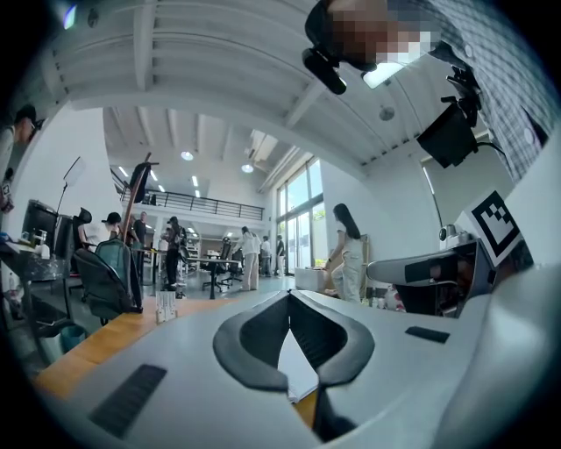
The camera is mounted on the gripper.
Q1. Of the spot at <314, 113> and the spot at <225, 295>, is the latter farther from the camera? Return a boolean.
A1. True

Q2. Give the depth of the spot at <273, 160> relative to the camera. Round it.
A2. 5.0 m.

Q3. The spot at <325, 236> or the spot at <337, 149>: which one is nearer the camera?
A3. The spot at <337, 149>.

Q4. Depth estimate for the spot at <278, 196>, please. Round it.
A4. 5.8 m.

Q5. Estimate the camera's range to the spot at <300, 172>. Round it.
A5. 4.8 m.

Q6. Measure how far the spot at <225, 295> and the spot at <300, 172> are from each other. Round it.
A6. 4.5 m.

